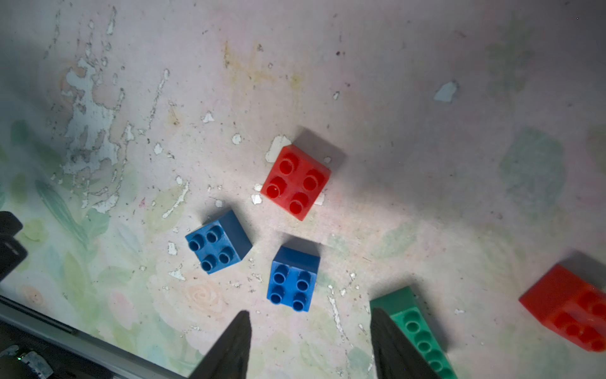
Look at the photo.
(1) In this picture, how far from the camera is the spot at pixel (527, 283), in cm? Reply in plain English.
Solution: The camera is separated from the spot at pixel (527, 283) by 13.8 centimetres.
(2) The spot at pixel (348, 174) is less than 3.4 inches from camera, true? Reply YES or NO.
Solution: NO
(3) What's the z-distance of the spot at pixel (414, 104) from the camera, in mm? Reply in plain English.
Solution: In camera coordinates, the spot at pixel (414, 104) has a depth of 123 millimetres.
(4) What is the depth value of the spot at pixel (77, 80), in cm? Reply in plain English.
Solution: The distance from the camera to the spot at pixel (77, 80) is 15.8 centimetres.
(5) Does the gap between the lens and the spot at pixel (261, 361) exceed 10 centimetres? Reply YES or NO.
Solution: YES
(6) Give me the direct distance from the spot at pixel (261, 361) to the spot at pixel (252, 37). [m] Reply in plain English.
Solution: The estimated distance from the spot at pixel (252, 37) to the spot at pixel (261, 361) is 0.245 metres.
